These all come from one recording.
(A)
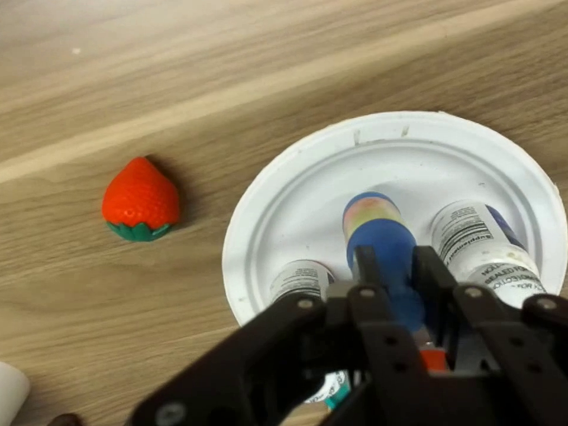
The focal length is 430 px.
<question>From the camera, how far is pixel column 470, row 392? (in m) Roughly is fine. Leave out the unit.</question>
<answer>0.09</answer>
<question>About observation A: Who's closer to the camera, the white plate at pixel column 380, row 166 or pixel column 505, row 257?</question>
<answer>pixel column 505, row 257</answer>
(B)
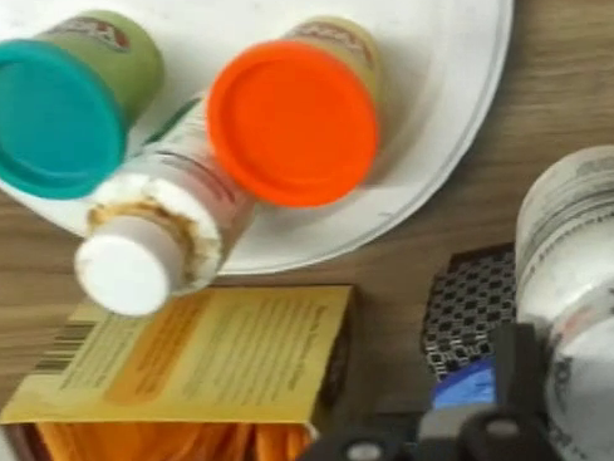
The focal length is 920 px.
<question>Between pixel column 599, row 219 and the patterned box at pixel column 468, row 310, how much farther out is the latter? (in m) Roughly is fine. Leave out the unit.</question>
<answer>0.14</answer>
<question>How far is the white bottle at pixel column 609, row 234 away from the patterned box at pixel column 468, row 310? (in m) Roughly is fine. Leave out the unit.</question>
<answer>0.15</answer>
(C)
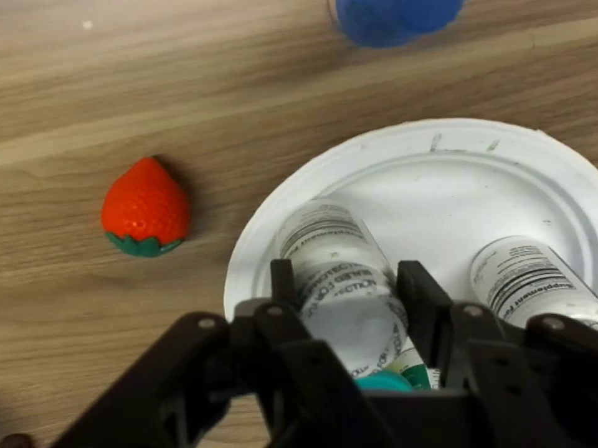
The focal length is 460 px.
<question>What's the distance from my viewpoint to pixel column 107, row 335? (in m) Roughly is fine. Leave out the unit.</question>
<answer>0.29</answer>
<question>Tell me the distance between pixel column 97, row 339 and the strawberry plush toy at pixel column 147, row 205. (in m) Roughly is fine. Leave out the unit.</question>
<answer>0.14</answer>
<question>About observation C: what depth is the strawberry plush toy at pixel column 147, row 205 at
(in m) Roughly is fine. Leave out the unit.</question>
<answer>0.21</answer>
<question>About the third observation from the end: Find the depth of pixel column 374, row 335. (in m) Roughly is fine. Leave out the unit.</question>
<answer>0.10</answer>
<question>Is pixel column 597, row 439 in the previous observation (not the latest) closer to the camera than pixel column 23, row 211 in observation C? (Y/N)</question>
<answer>Y</answer>
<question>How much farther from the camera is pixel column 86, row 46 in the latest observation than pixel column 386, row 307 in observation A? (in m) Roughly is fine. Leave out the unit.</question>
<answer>0.09</answer>
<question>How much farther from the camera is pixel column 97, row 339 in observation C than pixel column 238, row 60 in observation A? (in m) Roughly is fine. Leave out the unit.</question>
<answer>0.05</answer>
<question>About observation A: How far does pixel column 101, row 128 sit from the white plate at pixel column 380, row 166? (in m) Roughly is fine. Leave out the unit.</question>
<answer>0.17</answer>
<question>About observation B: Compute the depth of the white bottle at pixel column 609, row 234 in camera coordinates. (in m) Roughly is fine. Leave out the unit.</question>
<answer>0.16</answer>
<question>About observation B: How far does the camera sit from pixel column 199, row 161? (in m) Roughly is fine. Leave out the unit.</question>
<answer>0.29</answer>
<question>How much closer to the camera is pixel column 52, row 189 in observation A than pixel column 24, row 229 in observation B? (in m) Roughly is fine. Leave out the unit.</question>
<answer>0.10</answer>
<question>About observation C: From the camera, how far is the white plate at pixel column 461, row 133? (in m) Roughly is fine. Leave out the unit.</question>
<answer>0.21</answer>
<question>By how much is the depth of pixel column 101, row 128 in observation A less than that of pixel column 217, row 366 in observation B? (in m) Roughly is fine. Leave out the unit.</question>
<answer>0.07</answer>
